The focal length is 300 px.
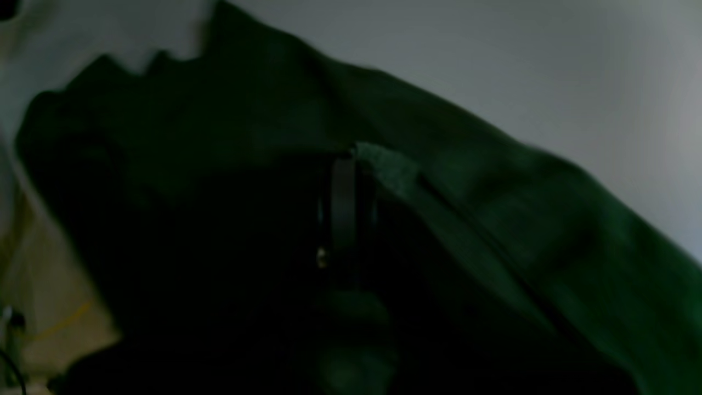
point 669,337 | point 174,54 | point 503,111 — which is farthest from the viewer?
point 174,54

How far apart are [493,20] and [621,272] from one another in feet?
0.458

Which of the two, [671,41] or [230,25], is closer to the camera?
[671,41]

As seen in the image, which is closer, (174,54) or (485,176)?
(485,176)

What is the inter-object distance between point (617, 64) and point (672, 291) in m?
0.106

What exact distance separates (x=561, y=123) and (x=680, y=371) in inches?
4.36

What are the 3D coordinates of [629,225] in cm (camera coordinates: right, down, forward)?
(11.5, 1.1, 12.3)

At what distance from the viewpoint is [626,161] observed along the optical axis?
13.8cm

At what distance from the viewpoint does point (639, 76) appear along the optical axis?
142mm

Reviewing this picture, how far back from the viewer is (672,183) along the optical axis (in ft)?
0.430

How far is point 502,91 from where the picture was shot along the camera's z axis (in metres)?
0.157

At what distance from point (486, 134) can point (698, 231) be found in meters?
0.097

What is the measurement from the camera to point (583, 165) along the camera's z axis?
0.467 ft

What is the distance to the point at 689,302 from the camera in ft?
0.370

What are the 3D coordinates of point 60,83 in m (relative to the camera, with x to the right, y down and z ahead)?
(-0.245, -0.096, 0.248)

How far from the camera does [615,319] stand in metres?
0.119

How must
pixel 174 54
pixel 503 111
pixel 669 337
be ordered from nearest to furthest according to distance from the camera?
pixel 669 337 → pixel 503 111 → pixel 174 54

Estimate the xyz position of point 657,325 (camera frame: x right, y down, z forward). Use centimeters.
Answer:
(11.9, 5.0, 11.5)

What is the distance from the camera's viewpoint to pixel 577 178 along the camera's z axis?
0.426 ft

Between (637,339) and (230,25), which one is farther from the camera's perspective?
(230,25)

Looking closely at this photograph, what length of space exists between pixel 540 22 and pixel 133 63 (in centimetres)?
27.6

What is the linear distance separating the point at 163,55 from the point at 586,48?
10.59 inches

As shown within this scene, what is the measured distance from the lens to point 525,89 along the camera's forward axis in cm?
15.5
